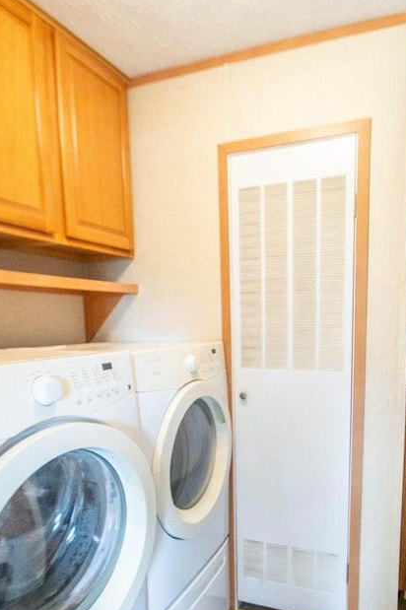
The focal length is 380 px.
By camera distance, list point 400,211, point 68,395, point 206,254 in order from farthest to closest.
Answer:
point 206,254 > point 400,211 > point 68,395

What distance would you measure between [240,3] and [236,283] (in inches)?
35.7

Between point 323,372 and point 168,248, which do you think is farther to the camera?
point 168,248

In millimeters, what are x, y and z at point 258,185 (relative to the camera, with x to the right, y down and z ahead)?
(231, -453, 1583)

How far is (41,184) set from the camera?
1477mm

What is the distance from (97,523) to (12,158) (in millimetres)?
1155

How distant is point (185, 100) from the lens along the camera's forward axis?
176 centimetres

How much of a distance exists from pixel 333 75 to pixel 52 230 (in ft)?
3.82

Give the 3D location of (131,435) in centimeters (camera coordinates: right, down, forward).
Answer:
(-19, 36, 100)

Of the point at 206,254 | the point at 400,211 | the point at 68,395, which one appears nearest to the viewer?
the point at 68,395

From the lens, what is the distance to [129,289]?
1.81 meters

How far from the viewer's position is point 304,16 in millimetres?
1459

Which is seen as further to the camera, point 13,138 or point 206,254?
point 206,254

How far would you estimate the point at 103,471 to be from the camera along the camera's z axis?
3.11 ft

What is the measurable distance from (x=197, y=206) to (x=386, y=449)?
1.25 meters

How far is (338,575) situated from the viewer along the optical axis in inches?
52.8

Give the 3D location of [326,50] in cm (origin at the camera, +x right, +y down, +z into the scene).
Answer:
(46, -90, 151)

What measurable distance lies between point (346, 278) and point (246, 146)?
2.15 ft

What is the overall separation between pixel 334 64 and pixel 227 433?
1.43 meters

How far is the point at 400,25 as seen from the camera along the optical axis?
1404 mm

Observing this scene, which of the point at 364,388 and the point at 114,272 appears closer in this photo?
the point at 364,388

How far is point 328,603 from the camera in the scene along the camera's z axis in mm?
1350

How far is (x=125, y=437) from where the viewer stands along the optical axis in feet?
3.03
